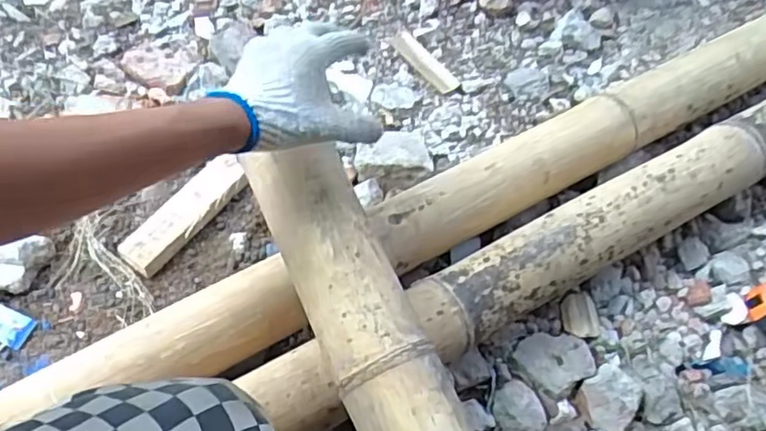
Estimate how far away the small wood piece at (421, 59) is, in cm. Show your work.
Endpoints: (395, 34), (454, 93)
Real size ≈ 12.8 cm
Size in pixels = √((454 − 395)² + (93 − 34)²) = 83 px
Focal length ≈ 640 px
Distance = focal length × real size ÷ size in pixels = 640 × 12.8 ÷ 83 = 98.7 cm
